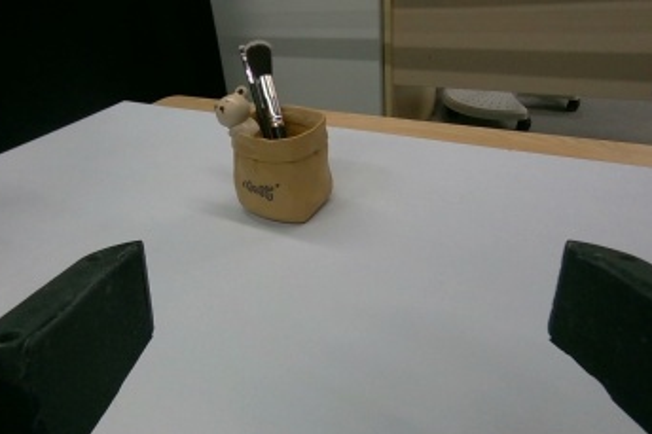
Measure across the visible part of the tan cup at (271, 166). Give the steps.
True size ≈ 7.6 cm
Endpoints: (235, 171), (327, 160)
Size in the image = √((327 - 235)² + (171 - 160)²) = 93 px
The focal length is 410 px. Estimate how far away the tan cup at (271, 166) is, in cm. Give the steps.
Distance from the camera = focal length · true size / size in the image = 410 · 7.6 / 93 = 33.5 cm
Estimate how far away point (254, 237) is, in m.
0.334
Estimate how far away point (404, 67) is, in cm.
147.7
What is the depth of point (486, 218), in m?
0.321
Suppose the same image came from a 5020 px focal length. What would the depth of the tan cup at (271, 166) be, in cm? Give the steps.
Distance from the camera = focal length · true size / size in the image = 5020 · 7.6 / 93 = 410.2 cm
